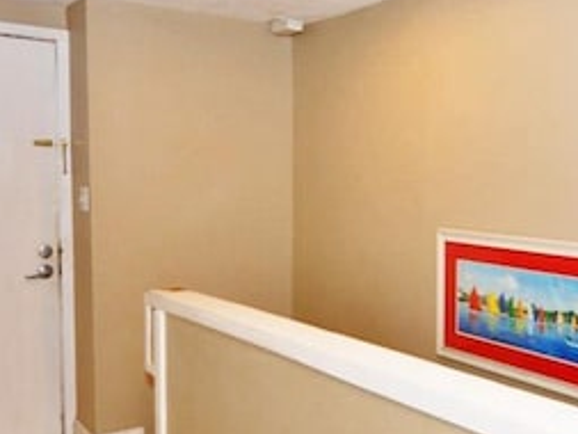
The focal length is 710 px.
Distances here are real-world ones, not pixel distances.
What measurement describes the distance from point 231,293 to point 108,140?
0.98m

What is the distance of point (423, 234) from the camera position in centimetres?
301

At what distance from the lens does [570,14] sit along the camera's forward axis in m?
2.29

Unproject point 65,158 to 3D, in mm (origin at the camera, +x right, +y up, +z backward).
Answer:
(-1060, 281, -3680)

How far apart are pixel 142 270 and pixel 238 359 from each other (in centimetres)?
153

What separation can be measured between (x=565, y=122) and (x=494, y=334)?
0.85 metres

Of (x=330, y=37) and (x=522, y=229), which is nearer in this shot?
(x=522, y=229)

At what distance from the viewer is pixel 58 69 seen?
3.65m

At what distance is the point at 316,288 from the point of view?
148 inches

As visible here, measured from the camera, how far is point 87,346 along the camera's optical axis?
11.8 ft

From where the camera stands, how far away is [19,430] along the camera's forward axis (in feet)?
12.1

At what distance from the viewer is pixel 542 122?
7.91 feet

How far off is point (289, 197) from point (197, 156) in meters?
0.55

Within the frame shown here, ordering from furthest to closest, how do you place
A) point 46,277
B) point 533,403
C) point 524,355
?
1. point 46,277
2. point 524,355
3. point 533,403

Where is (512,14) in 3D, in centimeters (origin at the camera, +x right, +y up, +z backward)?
(83, 74, -252)

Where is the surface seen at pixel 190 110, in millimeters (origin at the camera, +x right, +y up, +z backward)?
(-464, 526, -3660)

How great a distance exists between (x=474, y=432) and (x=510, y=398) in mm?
96

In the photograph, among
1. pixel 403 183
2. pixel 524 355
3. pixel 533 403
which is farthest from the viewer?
pixel 403 183

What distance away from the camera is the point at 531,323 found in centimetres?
246

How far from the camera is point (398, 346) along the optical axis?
3188 mm

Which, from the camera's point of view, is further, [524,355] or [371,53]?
[371,53]

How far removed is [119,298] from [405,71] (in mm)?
1713

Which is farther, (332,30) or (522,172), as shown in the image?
(332,30)
